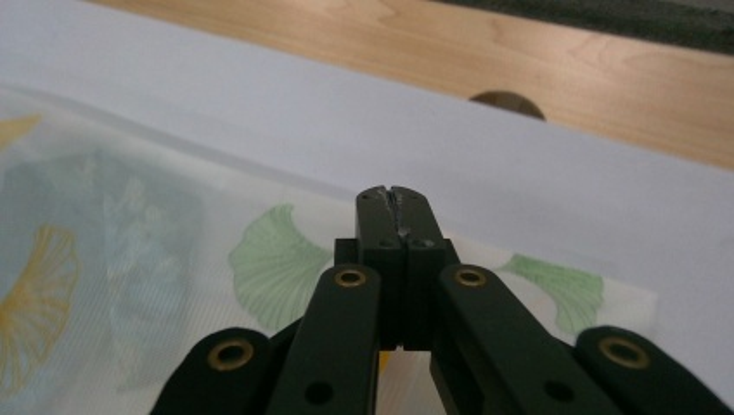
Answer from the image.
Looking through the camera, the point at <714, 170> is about 15.6 cm away.
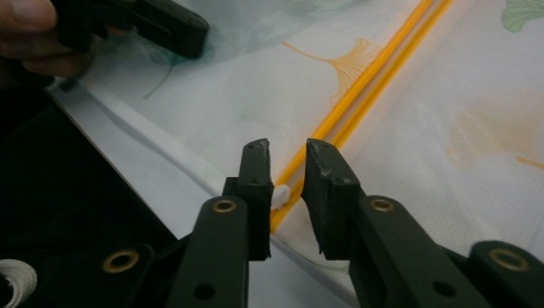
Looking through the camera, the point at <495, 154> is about 12.0 cm away.
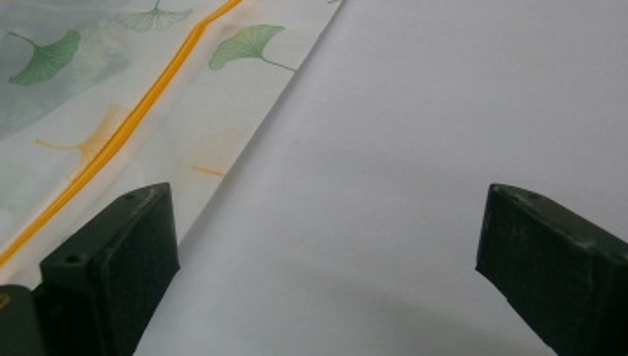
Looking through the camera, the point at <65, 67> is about 25.9 cm away.
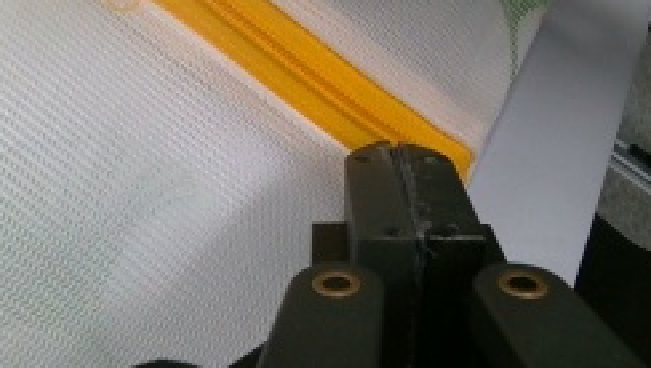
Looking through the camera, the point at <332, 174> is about 11.1 cm away.
